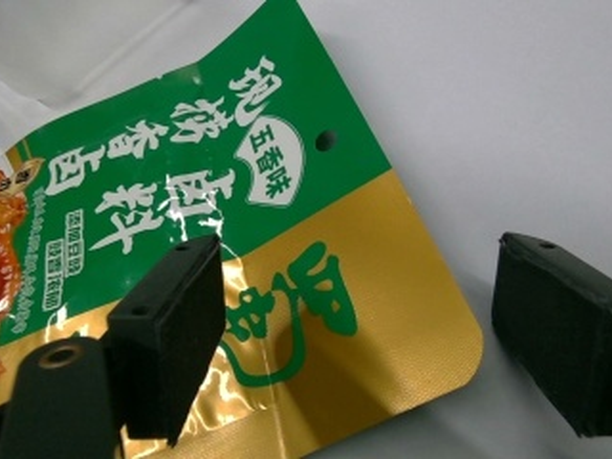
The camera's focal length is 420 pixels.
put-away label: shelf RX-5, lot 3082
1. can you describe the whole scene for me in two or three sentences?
a shiny green and gold packet with chinese writing lies on a pale, plain surface. black gripper fingers show at the left and right of the view, and there's something whitish in the top left corner.
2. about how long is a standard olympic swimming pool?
an olympic swimming pool is 50 metres long.
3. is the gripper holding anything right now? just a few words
nothing, its jaws are open
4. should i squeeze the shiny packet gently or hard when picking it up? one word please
gently
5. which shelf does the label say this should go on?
the label says it goes on shelf RX-5.
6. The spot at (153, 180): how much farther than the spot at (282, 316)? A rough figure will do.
Roughly 37 millimeters.
